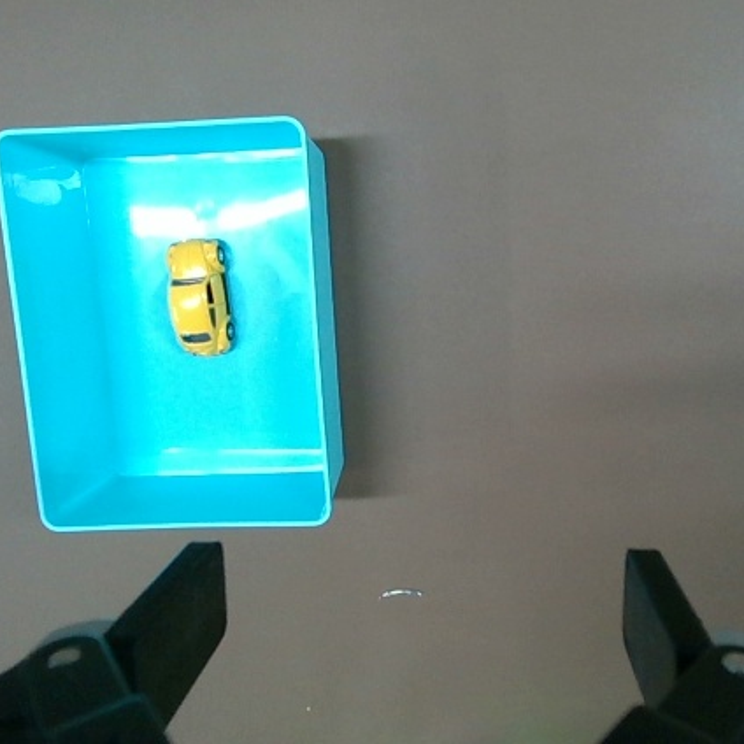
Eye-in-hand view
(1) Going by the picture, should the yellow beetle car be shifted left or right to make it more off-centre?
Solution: left
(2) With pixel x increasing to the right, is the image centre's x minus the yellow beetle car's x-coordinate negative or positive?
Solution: positive
